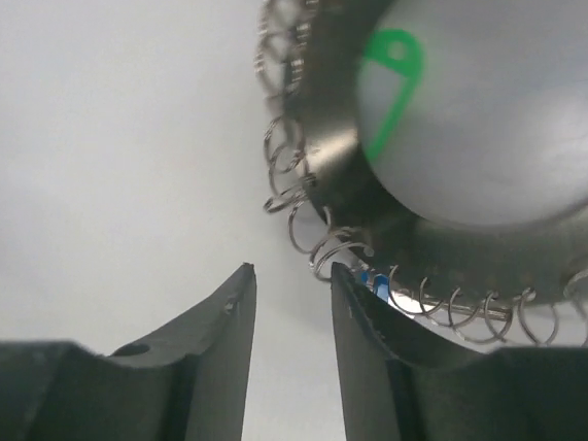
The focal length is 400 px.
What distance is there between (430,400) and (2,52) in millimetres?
263

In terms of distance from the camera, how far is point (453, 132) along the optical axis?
0.136 meters

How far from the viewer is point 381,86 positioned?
0.442 feet

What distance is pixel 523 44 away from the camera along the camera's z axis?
120 millimetres

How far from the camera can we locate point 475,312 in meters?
0.149

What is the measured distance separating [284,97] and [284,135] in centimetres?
1.5

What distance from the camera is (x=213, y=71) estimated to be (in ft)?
0.544

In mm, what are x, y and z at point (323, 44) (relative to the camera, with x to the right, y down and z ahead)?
(10, -60, 137)

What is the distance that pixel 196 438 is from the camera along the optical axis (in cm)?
6.5

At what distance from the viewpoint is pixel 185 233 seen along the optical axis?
0.657 feet

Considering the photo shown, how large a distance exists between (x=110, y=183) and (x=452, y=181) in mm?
168

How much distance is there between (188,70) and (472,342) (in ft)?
0.522

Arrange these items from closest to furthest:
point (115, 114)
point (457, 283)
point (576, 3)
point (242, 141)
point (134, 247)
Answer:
point (576, 3)
point (457, 283)
point (242, 141)
point (115, 114)
point (134, 247)

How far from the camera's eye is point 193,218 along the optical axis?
195mm

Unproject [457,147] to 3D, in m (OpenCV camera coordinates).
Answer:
(0.056, -0.025, 0.137)

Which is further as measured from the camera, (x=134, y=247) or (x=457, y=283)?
(x=134, y=247)

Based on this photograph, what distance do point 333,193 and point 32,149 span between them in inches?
7.24

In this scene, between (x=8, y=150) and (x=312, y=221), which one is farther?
(x=8, y=150)

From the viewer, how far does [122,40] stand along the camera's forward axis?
0.180 meters

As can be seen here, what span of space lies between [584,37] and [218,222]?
150mm

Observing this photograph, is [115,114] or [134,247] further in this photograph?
[134,247]

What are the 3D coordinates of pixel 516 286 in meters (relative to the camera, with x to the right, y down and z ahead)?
(0.079, 0.023, 0.140)

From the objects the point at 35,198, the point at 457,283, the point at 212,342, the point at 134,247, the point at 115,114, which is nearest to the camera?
the point at 212,342
